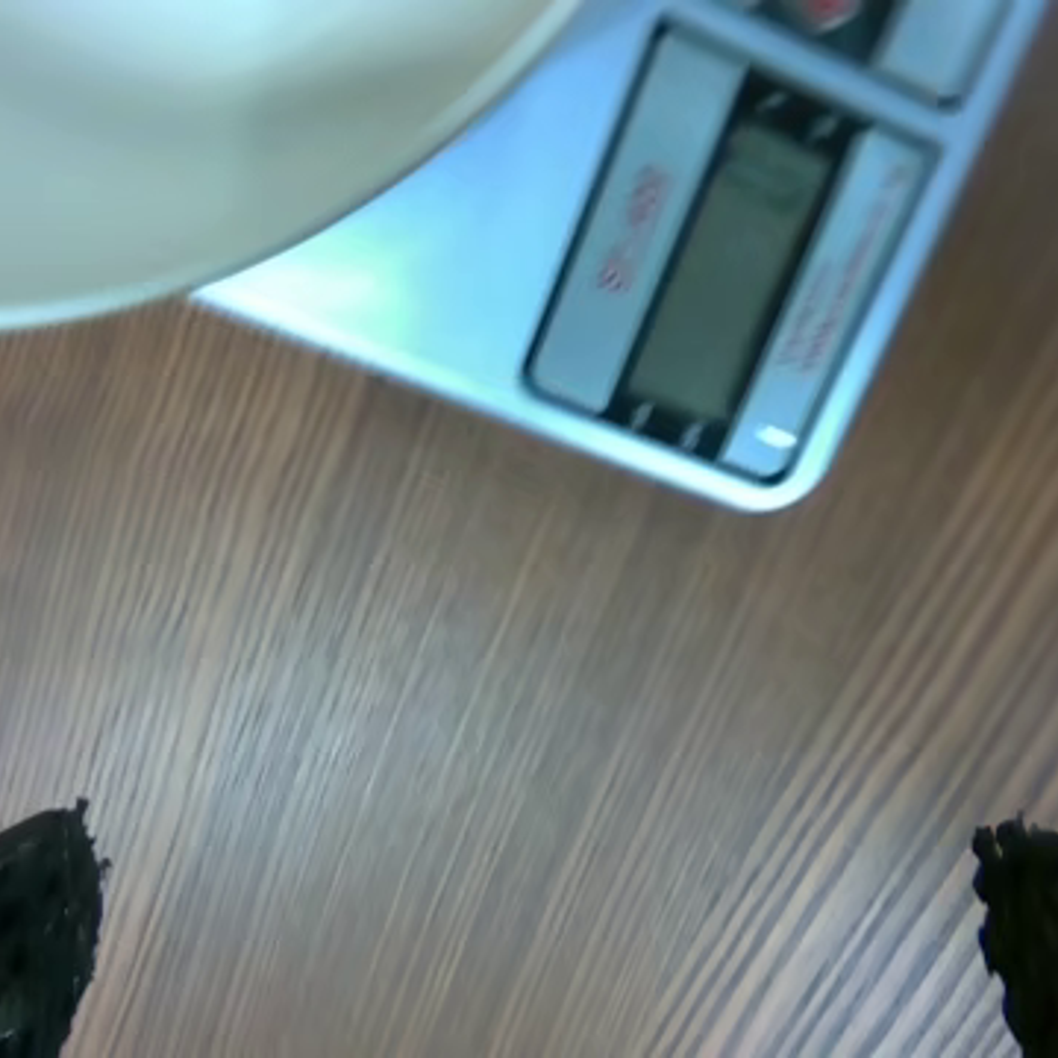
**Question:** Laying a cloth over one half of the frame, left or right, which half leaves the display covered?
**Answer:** right

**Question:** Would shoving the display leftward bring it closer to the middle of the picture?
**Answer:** yes

